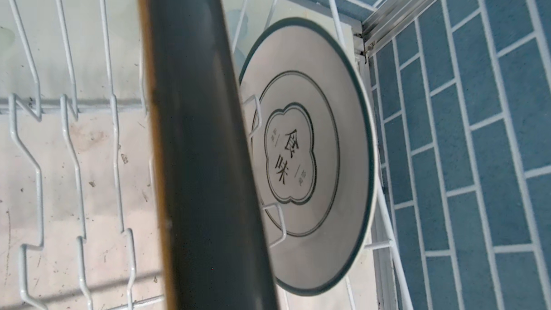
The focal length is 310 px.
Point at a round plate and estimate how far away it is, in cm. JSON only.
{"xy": [313, 146], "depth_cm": 20.9}
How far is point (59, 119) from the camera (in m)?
0.255
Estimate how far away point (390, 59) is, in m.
0.471
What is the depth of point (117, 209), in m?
0.256
